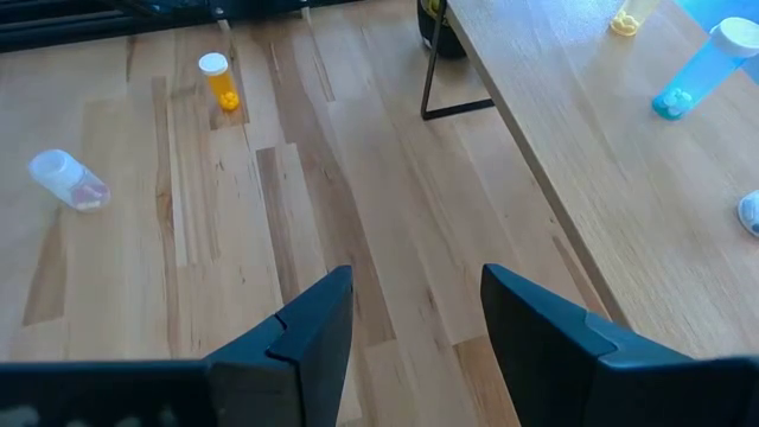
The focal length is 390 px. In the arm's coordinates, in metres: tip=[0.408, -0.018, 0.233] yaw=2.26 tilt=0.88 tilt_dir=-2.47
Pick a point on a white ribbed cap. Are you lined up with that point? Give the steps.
White ribbed cap: pixel (737, 31)
Spot straight below the gripper: (392, 379)
Error right in the image ≈ 0.189 m
Error up in the image ≈ 0.162 m
Image right, in the arm's axes = (cos(yaw), sin(yaw)) = (cos(2.26), sin(2.26)) = (-0.636, 0.772)
Image up, in the arm's axes = (-sin(yaw), cos(yaw)) = (-0.772, -0.636)
Move = error right × image right + error up × image up = 0.189 × (-0.636, 0.772) + 0.162 × (-0.772, -0.636) = (-0.245, 0.043) m
Target = tip + move = (0.408, -0.018) + (-0.245, 0.043) = (0.163, 0.025) m
Length of the move = √((-0.245)² + 0.043²) = 0.249 m
Lined up (within 0.02 m)? 0.249 ≥ 0.02, so no
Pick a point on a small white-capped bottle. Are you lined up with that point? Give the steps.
Small white-capped bottle: pixel (59, 172)
Spot straight below the gripper: (392, 379)
Error right in the image ≈ -0.284 m
Error up in the image ≈ 0.150 m
Image right, in the arm's axes = (cos(yaw), sin(yaw)) = (cos(2.26), sin(2.26)) = (-0.636, 0.772)
Image up, in the arm's axes = (-sin(yaw), cos(yaw)) = (-0.772, -0.636)
Move = error right × image right + error up × image up = -0.284 × (-0.636, 0.772) + 0.150 × (-0.772, -0.636) = (0.065, -0.315) m
Target = tip + move = (0.408, -0.018) + (0.065, -0.315) = (0.473, -0.333) m
Length of the move = √(0.065² + (-0.315)²) = 0.322 m
Lined up (within 0.02 m)? 0.322 ≥ 0.02, so no
